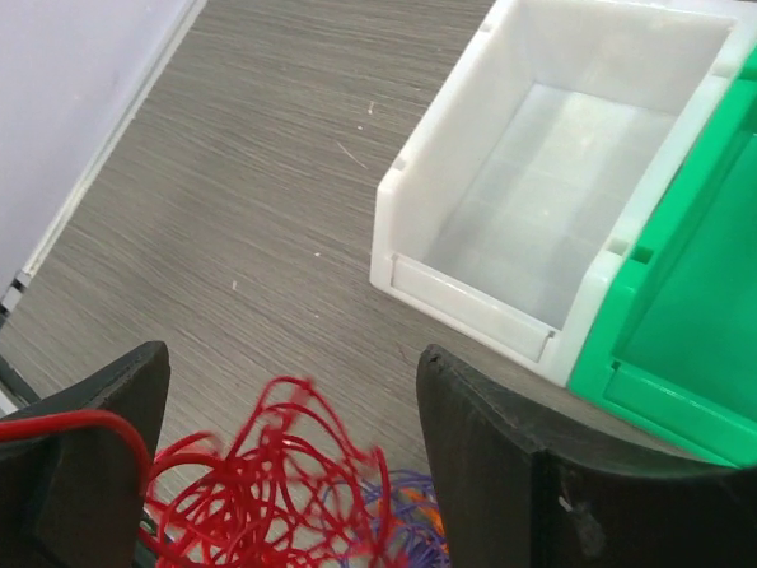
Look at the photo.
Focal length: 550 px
Splitting the photo down the middle, which half would be wrong to throw away if the part of the green plastic bin at (734, 296) is needed, left or right?
A) left
B) right
Answer: B
If one sentence says the green plastic bin at (734, 296) is not left of centre and another says the green plastic bin at (734, 296) is not right of centre, which sentence is correct, the first or the second?
A) the first
B) the second
Answer: A
